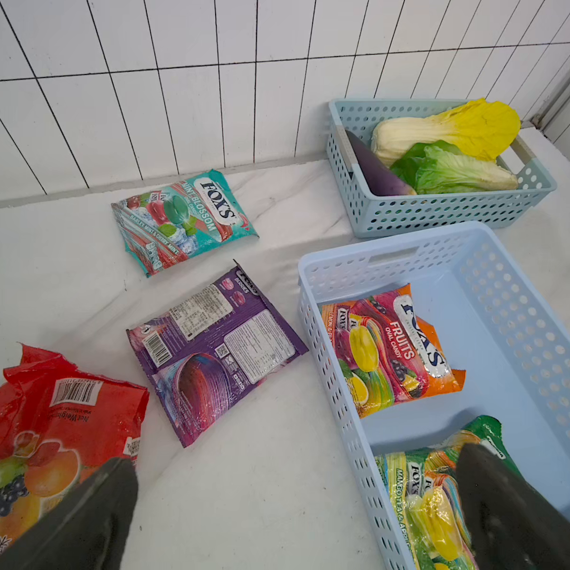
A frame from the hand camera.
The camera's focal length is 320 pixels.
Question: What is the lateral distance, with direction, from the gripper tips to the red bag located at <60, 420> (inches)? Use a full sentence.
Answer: In the left-right direction, the red bag located at <60, 420> is displaced from the claw by 7.1 in left.

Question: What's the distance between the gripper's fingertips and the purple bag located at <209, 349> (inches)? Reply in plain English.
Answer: Straight-line range from the fingertips to the purple bag located at <209, 349>: 9.9 in.

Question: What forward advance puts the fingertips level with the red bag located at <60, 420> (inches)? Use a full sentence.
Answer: The forward distance from the fingertips along the tool axis to the red bag located at <60, 420> is 5.1 in.

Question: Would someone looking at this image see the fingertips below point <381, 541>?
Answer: No.

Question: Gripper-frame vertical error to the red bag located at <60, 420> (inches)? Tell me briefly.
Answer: It's 5.0 in down in the gripper's frame.

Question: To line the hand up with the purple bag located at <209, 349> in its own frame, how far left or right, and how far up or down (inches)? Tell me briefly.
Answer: The gripper should go 2.8 in left and 4.7 in down.

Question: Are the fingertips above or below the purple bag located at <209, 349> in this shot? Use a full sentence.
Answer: The fingertips appear below the purple bag located at <209, 349> in the shot.

